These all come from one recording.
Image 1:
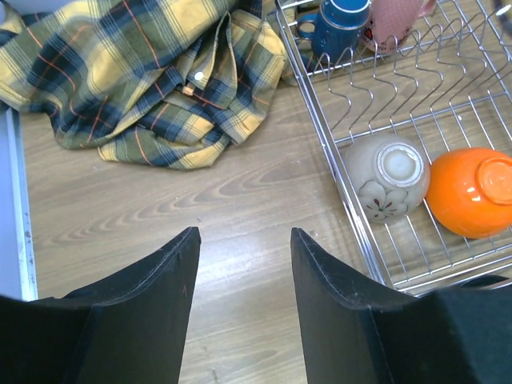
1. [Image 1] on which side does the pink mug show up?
right
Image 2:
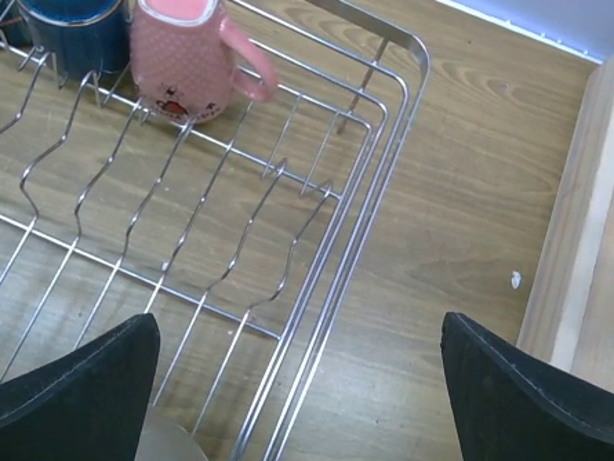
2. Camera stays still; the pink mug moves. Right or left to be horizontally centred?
right
